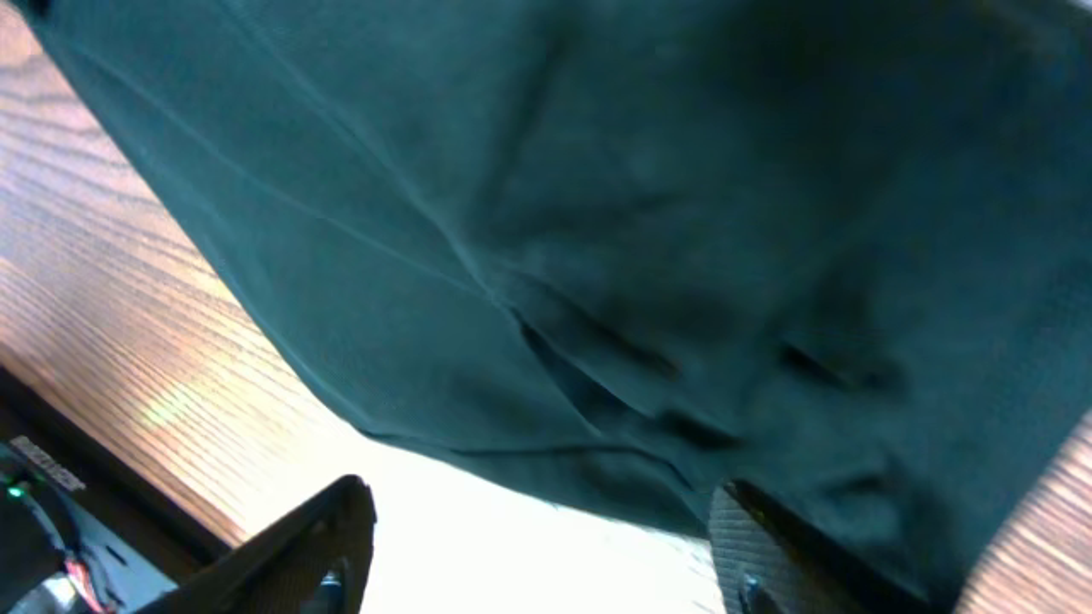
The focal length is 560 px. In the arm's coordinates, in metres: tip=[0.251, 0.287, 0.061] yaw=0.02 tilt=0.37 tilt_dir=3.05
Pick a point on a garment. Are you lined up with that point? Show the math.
Garment: pixel (650, 246)
Going straight down, the gripper lands at: (631, 342)
Gap right in the picture ≈ 0.007 m
Gap up in the picture ≈ 0.034 m
Picture right, in the arm's axes = (cos(yaw), sin(yaw)) = (cos(0.02), sin(0.02)) = (1.000, 0.020)
Picture up, in the arm's axes = (-sin(yaw), cos(yaw)) = (-0.020, 1.000)
Move = gap right × picture right + gap up × picture up = 0.007 × (1.000, 0.020) + 0.034 × (-0.020, 1.000) = (0.006, 0.034) m
Target = tip + move = (0.251, 0.287) + (0.006, 0.034) = (0.257, 0.321) m
Length of the move = √(0.006² + 0.034²) = 0.035 m
Lined up (within 0.02 m)? 0.035 ≥ 0.02, so no
